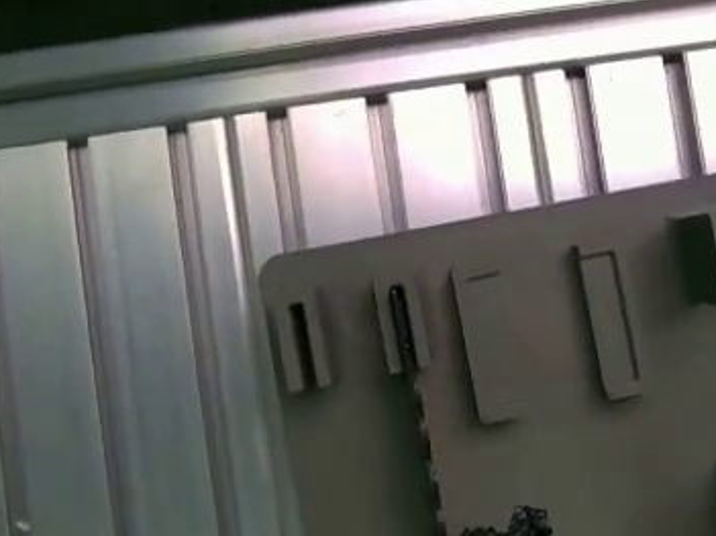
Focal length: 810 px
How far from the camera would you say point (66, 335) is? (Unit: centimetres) 32.5
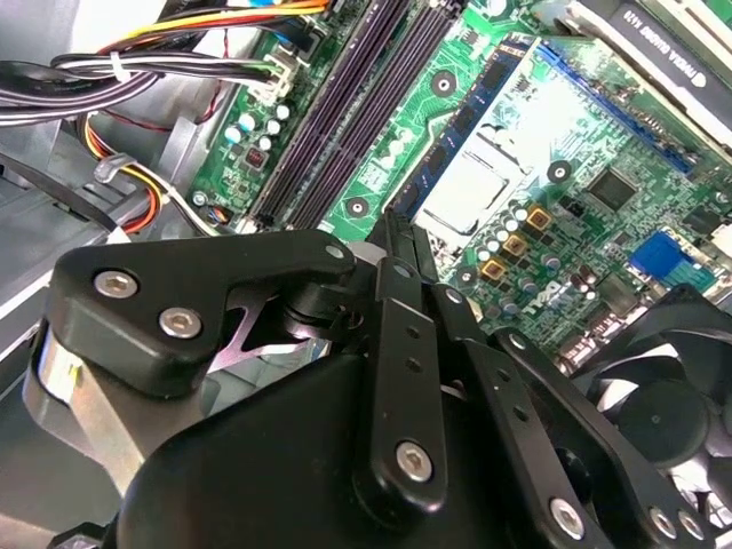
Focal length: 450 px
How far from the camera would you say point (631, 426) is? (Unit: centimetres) 18.9
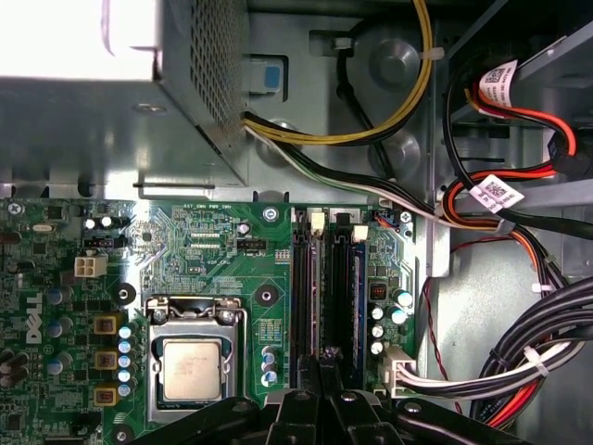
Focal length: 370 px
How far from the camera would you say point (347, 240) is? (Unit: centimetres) 18.4
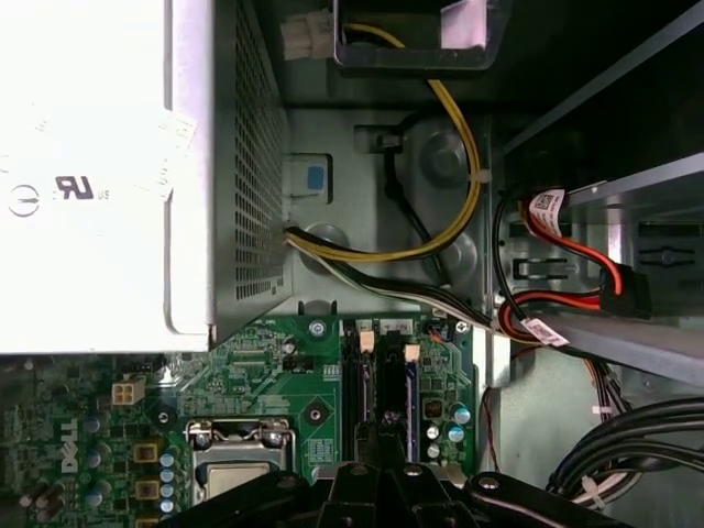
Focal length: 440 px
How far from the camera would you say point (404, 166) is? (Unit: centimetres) 23.2
